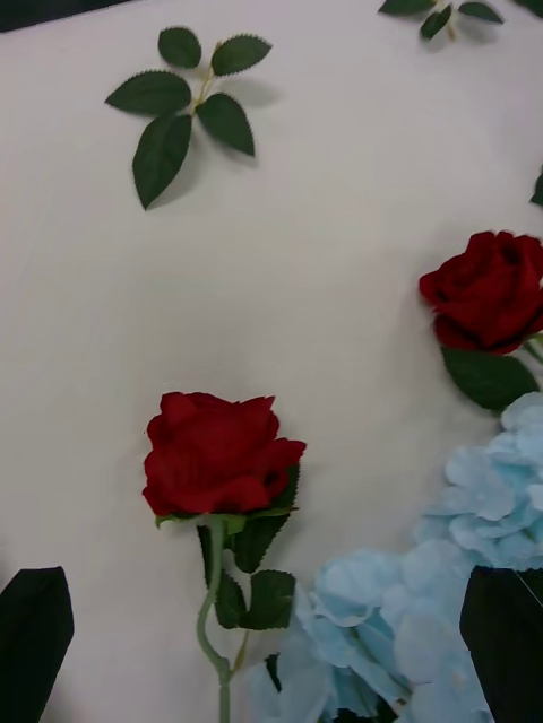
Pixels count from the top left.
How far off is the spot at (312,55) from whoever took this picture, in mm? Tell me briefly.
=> From the lens, the spot at (312,55) is about 370 mm away.
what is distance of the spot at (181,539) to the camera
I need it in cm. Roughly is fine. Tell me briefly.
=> The spot at (181,539) is at a depth of 26 cm.
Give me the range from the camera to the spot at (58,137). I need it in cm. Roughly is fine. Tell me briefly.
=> The spot at (58,137) has a depth from the camera of 30 cm.
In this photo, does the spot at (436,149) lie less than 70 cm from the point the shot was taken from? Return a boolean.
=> true
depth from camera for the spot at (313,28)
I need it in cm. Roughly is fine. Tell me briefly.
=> The camera is separated from the spot at (313,28) by 38 cm.
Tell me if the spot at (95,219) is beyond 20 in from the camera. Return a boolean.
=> false
